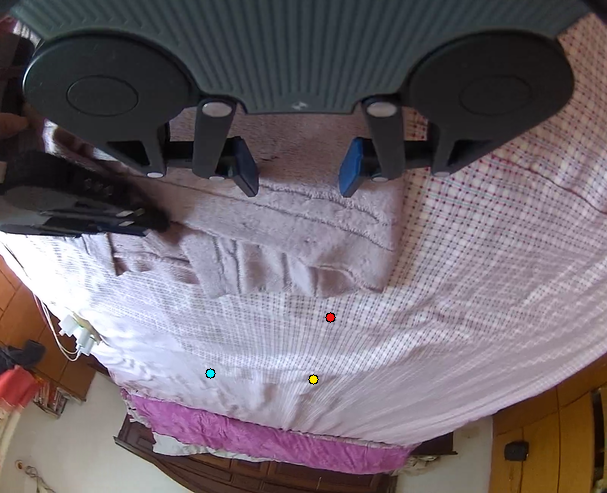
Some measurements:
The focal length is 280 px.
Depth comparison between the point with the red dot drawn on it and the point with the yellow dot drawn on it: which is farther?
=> the point with the yellow dot drawn on it
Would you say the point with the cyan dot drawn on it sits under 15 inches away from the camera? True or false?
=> false
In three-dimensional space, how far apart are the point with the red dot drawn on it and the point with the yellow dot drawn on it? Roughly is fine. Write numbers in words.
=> nine inches
